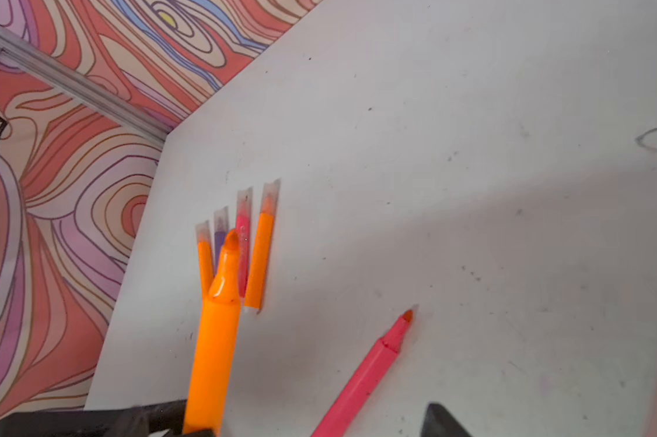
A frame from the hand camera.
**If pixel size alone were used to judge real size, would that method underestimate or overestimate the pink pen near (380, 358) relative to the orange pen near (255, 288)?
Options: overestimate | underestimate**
overestimate

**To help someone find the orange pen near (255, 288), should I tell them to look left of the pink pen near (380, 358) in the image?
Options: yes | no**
yes

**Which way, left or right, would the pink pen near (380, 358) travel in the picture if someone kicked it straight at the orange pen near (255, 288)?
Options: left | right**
left

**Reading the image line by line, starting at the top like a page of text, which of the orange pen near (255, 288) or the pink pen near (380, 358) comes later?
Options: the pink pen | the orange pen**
the pink pen

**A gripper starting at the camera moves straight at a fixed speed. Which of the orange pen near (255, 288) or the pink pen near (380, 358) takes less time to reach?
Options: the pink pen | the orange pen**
the pink pen

